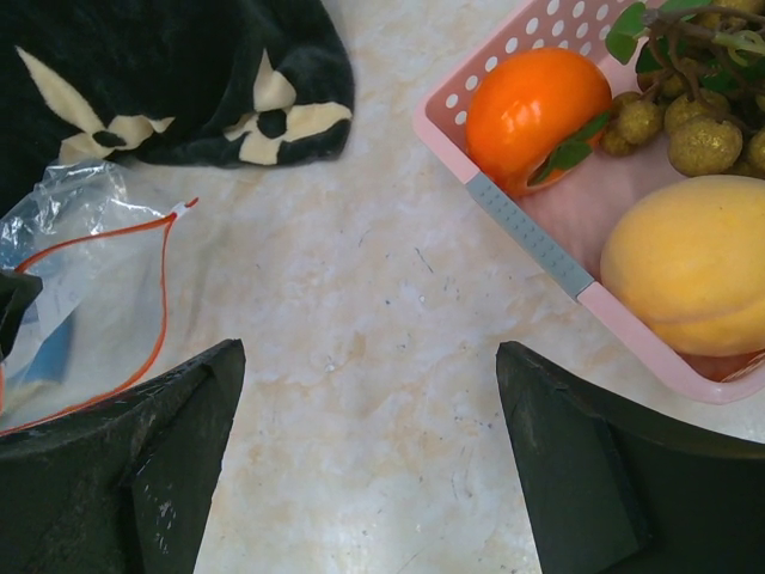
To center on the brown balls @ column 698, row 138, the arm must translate right.
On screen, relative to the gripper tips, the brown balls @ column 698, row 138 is higher.
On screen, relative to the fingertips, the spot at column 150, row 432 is lower.
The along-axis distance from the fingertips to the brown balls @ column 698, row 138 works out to 9.9 cm.
